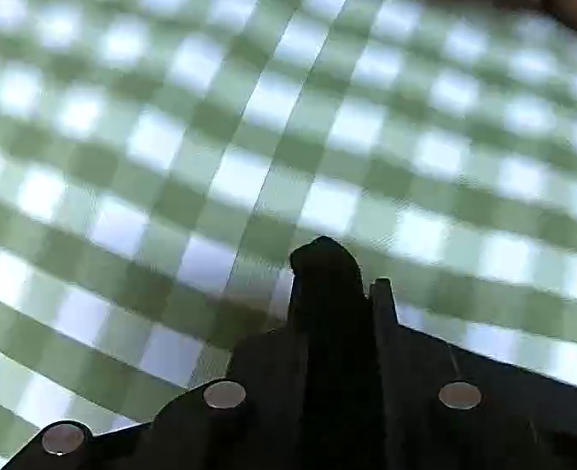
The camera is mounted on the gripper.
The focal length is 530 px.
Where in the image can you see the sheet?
(x=171, y=107)
